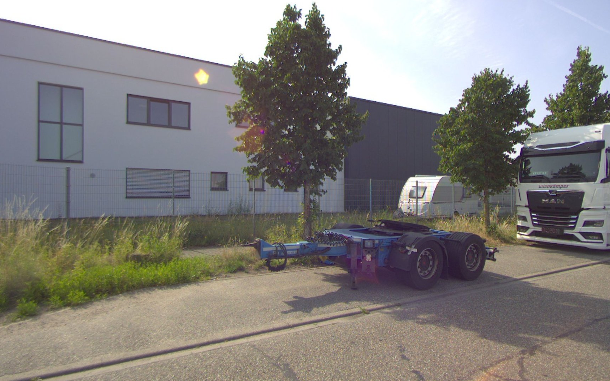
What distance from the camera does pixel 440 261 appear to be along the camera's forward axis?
20.3 feet

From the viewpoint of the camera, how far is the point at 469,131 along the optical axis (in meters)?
12.0

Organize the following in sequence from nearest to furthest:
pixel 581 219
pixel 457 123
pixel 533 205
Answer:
1. pixel 581 219
2. pixel 533 205
3. pixel 457 123

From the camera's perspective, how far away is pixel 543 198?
1038 cm

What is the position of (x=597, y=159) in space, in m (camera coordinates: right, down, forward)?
(8.17, -0.84, 9.43)

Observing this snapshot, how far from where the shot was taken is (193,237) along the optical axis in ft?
35.1

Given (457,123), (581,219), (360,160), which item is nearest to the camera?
(581,219)

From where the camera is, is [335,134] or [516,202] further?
[516,202]

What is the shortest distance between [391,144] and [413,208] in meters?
13.6

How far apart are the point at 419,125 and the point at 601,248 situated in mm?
20845

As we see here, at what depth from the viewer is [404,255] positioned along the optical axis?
18.9 feet

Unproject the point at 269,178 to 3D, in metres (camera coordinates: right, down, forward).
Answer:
(-0.83, -0.28, 8.31)

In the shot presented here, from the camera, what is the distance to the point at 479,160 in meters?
11.5

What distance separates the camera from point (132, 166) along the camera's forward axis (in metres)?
19.3

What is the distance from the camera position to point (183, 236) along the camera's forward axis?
10.7 m

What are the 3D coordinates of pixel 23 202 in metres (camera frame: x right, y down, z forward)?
(-13.34, 0.53, 17.01)

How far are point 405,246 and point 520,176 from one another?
25.0 ft

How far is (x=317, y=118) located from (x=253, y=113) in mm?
1556

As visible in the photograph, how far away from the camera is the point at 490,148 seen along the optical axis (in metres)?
12.1

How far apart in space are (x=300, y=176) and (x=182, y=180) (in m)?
14.5

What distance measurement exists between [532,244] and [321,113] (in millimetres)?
8170

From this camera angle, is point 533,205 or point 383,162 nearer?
point 533,205
